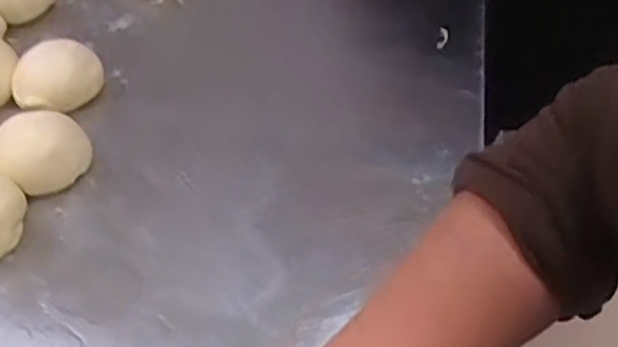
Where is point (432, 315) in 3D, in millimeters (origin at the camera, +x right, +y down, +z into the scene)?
(58, 67, 340)

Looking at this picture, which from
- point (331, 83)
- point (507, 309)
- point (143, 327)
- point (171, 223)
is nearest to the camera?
point (507, 309)

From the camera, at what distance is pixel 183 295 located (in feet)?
1.501

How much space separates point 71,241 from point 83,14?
259 mm

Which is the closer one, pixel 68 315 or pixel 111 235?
pixel 68 315

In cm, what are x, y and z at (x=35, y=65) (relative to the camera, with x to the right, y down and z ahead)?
(-21.1, -8.3, 54.6)

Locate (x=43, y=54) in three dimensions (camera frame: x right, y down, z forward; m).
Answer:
(-0.205, -0.092, 0.547)

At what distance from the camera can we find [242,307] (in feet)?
1.513

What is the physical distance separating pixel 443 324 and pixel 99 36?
0.434 metres

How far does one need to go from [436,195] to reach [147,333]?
22.5 centimetres

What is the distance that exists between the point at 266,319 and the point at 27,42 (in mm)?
345

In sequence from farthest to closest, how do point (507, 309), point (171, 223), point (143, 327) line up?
point (171, 223)
point (143, 327)
point (507, 309)

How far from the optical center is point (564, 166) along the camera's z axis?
0.351 m

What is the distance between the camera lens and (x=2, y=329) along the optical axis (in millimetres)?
443

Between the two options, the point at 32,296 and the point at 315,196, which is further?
the point at 315,196

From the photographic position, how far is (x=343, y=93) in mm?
666

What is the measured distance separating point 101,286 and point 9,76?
0.690 feet

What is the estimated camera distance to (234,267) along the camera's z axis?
1.546 ft

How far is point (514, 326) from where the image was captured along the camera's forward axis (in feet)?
1.146

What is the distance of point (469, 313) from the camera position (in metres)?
0.340

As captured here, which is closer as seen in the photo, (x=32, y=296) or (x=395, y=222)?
(x=32, y=296)

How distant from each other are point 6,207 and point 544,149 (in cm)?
33.7

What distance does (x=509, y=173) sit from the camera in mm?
350
